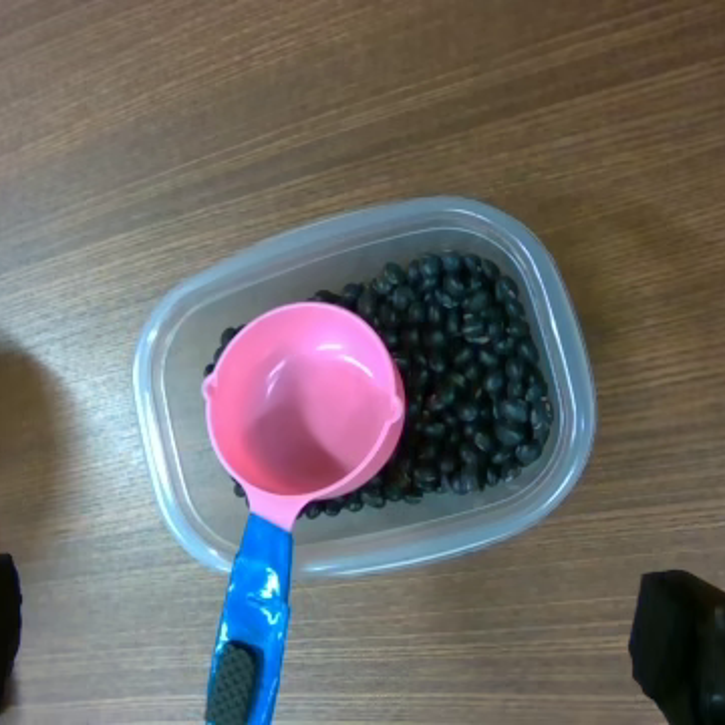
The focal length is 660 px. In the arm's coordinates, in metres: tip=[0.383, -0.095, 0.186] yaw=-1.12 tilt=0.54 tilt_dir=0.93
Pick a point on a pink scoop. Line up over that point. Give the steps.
Pink scoop: at (301, 405)
Going straight down, the gripper lands at: (449, 471)
Offset right in the image ~ -0.060 m
Offset up in the image ~ 0.025 m
Image right, in the arm's axes = (cos(yaw), sin(yaw)) = (cos(-1.12), sin(-1.12)) = (0.436, -0.900)
Image up, in the arm's axes = (-sin(yaw), cos(yaw)) = (0.900, 0.436)
Move = offset right * image right + offset up * image up = -0.060 * (0.436, -0.900) + 0.025 * (0.900, 0.436) = (-0.004, 0.065) m
Target = tip + move = (0.383, -0.095) + (-0.004, 0.065) = (0.379, -0.030) m
Distance to move = sqrt((-0.004)**2 + 0.065**2) = 0.065 m
Lined up before moving (within 0.02 m)? 0.065 >= 0.02, so no
